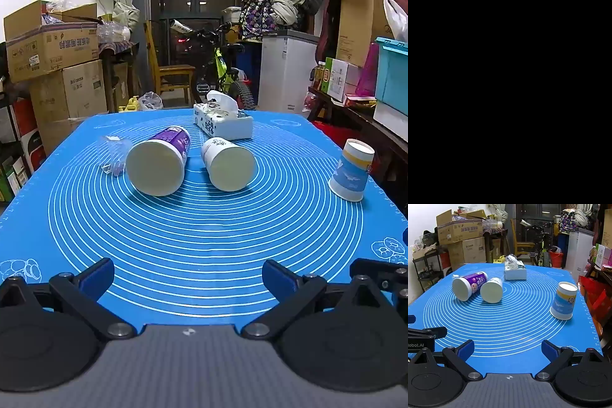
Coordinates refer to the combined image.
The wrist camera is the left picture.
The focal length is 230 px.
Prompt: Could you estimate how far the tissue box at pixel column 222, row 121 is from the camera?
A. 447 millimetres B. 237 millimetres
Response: A

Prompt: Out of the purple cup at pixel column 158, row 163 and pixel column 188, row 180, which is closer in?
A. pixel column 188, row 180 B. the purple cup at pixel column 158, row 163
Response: B

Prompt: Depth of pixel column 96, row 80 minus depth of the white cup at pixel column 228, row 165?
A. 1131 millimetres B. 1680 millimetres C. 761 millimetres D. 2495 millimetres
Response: C

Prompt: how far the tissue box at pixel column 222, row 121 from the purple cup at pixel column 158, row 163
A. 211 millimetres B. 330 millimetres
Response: A

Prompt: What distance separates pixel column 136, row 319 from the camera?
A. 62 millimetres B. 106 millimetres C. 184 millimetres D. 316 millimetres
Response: C

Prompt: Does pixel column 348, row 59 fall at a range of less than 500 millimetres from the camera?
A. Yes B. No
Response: B

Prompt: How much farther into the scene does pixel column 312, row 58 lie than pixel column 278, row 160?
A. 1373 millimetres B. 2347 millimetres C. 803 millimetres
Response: C

